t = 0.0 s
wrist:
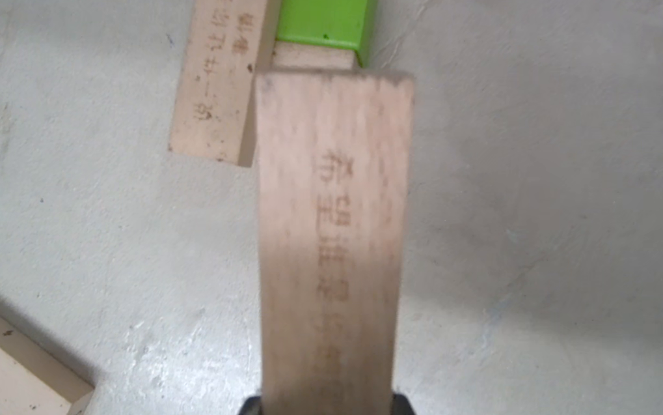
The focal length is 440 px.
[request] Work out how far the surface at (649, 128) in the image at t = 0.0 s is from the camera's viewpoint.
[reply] Roughly 6.2 in.
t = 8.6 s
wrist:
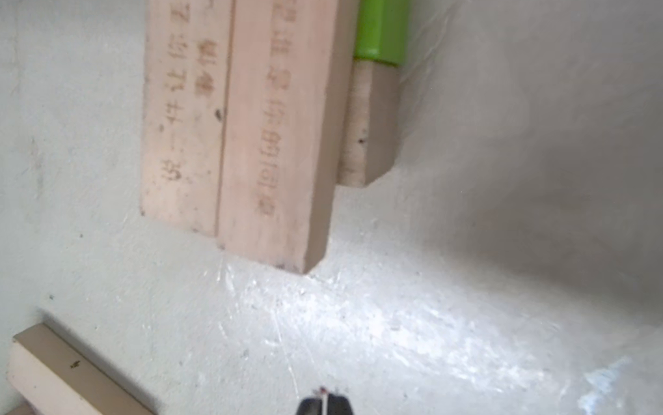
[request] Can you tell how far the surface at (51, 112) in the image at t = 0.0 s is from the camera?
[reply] Roughly 7.6 in.
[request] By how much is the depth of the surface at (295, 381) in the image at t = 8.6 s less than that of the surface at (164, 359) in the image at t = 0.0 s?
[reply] 1.0 in.
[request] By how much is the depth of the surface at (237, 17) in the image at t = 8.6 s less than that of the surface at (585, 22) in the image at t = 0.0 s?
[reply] 2.5 in.
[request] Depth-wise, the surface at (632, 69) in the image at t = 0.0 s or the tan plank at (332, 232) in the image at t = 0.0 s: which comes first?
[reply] The tan plank at (332, 232) in the image at t = 0.0 s.
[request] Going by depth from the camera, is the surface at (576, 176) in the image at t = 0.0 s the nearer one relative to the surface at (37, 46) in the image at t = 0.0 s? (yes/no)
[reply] Yes.
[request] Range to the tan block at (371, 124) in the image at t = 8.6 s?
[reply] Roughly 4.2 in.
